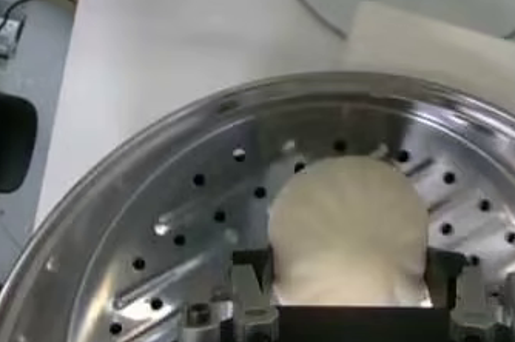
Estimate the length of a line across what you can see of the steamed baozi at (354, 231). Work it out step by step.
Real size: about 7.2 cm
Opposite edges: (269, 231), (427, 231)
Apparent size = 427 - 269 = 158 px
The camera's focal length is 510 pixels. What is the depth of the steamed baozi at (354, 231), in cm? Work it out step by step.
Distance = focal length * real size / apparent size = 510 * 7.2 / 158 = 23.2 cm
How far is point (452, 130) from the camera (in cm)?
26.7
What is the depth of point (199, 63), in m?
0.414
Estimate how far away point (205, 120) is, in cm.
22.9
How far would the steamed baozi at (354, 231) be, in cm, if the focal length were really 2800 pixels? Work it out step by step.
Distance = focal length * real size / apparent size = 2800 * 7.2 / 158 = 127.6 cm
